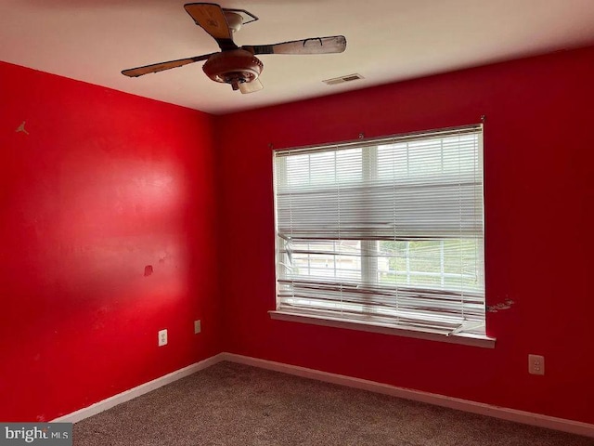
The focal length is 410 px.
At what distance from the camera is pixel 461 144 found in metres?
2.77

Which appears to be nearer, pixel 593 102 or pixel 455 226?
pixel 593 102

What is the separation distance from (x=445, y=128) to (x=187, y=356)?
9.07 ft

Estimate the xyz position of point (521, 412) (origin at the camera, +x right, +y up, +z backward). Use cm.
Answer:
(141, -119, -260)

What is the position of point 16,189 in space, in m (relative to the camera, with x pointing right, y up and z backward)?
(-1.68, 0.20, -2.46)

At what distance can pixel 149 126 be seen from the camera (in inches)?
129

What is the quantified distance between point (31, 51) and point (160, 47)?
0.71 m

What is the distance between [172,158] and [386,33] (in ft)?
6.74

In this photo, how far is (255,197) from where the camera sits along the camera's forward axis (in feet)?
12.1

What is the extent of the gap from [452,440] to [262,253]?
2.02 meters

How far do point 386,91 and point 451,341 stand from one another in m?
1.83

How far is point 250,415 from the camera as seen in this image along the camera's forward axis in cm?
279

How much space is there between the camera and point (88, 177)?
2.85 metres

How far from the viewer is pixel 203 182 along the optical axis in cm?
375

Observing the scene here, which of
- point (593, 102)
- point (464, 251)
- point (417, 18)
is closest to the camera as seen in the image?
point (417, 18)

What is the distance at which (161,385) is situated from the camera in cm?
330

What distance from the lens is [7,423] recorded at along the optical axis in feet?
7.93

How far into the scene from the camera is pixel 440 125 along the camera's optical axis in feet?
9.27

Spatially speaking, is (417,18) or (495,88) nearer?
(417,18)

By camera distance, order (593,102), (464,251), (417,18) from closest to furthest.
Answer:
1. (417,18)
2. (593,102)
3. (464,251)

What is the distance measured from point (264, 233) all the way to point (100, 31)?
2051 millimetres

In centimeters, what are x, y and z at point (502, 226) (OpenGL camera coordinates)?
(132, -2, -264)
